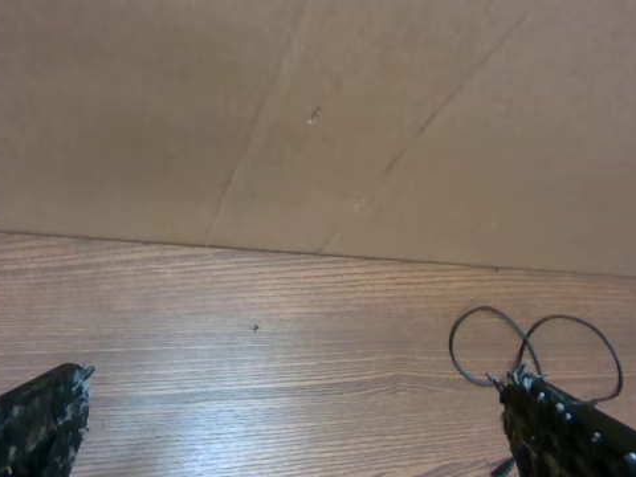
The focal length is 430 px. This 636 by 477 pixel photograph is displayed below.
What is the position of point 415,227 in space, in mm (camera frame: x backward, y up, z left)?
(-533, 14, -119)

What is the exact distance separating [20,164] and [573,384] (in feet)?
2.400

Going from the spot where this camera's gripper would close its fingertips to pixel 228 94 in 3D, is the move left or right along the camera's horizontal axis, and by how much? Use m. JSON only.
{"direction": "left", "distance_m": 0.061}

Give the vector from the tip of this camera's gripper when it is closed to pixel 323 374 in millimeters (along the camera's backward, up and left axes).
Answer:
(-396, -121, -11)

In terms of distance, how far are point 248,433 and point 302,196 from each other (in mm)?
247

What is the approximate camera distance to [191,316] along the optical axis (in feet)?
1.517

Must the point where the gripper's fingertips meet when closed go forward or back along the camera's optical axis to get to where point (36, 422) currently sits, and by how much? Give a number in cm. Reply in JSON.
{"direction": "back", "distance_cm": 1.8}

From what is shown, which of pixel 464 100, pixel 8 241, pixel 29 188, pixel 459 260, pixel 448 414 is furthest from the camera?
pixel 459 260

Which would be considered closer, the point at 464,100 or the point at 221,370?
the point at 464,100

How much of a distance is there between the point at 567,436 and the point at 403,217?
0.438 metres

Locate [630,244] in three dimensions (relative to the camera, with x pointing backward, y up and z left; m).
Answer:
(-0.663, -0.009, -0.472)

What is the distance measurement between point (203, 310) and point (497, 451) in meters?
0.396

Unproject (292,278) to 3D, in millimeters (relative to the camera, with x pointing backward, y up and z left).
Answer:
(-531, -50, 32)

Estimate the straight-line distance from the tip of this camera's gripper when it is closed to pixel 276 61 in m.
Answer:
0.253

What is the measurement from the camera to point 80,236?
45.3cm

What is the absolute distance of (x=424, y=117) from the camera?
0.362 m

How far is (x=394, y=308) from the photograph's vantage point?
0.570 meters

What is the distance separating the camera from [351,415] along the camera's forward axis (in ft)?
1.581

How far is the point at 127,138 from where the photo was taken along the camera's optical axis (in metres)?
0.338

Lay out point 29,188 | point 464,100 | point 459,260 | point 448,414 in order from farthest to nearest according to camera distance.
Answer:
1. point 459,260
2. point 448,414
3. point 29,188
4. point 464,100

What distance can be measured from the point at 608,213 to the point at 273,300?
44.3 cm

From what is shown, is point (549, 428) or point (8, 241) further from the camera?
point (8, 241)

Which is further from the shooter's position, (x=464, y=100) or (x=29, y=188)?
(x=29, y=188)

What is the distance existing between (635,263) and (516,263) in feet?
0.778

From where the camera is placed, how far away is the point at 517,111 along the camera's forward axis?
0.370 m

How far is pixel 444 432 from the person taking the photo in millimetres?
516

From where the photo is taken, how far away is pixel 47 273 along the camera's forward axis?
0.424m
